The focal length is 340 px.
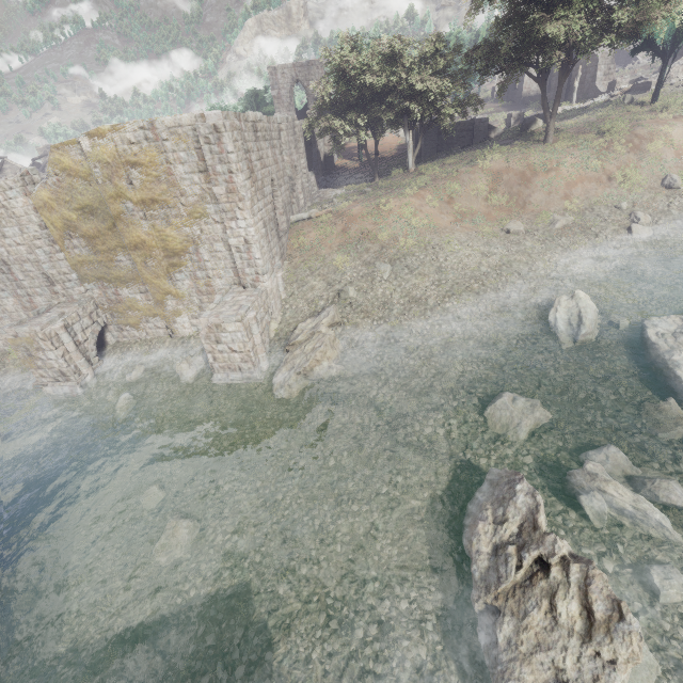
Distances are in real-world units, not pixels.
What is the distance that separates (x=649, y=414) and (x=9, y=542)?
21297mm

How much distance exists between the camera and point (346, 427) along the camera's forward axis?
1225cm

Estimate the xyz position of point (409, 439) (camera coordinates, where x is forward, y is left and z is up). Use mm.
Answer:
(11375, -2257, -3253)

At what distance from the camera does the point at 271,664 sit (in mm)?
7426

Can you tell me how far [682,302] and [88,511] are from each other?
2488 cm

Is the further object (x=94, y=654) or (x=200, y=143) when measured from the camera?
(x=200, y=143)

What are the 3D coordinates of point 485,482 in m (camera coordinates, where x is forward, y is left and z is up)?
(9.02, -3.79, -3.74)

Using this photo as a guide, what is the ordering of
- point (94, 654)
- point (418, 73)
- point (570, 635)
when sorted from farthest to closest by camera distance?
1. point (418, 73)
2. point (94, 654)
3. point (570, 635)

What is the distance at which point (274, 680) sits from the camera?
7191 millimetres

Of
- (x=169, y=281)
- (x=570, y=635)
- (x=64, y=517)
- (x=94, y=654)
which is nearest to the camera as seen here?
(x=570, y=635)

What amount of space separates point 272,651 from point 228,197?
49.2 feet

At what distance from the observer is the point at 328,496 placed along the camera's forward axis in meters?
10.4

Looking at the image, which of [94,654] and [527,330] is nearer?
[94,654]

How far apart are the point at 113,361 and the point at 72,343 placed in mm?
2289

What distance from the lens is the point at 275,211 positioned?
20578 millimetres

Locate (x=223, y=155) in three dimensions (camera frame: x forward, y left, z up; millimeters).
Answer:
(13602, 4697, 7417)

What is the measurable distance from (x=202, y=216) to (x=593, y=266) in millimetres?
19022

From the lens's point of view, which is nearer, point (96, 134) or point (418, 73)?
point (96, 134)

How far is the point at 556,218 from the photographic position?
66.8 feet

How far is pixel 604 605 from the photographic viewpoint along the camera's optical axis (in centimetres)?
578

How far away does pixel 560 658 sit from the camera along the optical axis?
562 cm

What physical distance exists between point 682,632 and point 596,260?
16.2 metres

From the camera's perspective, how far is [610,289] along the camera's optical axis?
1588 cm
